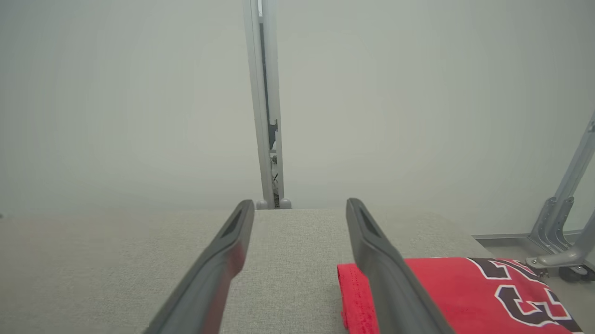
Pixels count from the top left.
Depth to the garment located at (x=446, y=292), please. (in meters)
Looks like 0.214m.
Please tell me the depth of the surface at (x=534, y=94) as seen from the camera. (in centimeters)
61.5cm, roughly.
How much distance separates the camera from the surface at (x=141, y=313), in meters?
I'd say 0.247m.
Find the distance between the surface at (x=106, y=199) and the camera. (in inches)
Maybe 29.6in.
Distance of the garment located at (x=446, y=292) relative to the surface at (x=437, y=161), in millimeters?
Around 597mm.
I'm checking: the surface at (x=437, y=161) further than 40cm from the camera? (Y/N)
Y
